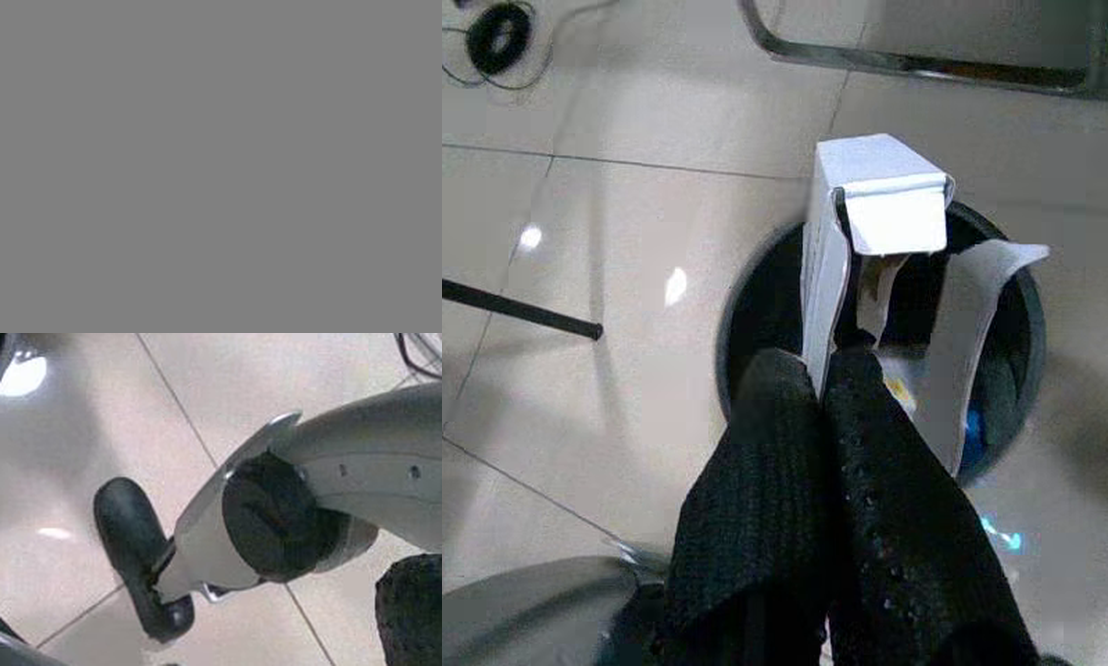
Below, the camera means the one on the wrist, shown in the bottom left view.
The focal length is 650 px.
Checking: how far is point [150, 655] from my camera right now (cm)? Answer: approximately 69.9 centimeters
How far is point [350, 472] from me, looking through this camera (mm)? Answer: approximately 354 millimeters
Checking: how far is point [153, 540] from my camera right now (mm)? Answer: approximately 696 millimeters
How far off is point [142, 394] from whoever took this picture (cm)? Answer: approximately 73.2 centimeters
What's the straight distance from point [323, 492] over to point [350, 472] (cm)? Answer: approximately 2.7 centimeters
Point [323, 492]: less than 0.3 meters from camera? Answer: no
